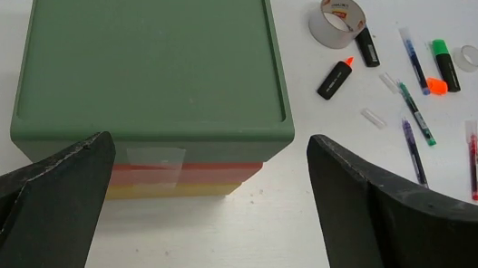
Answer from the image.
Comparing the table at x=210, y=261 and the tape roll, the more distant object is the tape roll.
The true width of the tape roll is 10 cm.
